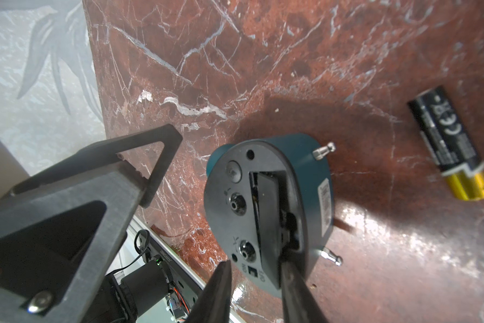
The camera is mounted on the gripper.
The battery at (451, 146): still ahead of the fingertips after they advance 2.4 centimetres in the direction they face? Return a boolean.
false
State the lateral offset of the battery at (451, 146) with respect to the gripper tips.
right: 8.5 centimetres
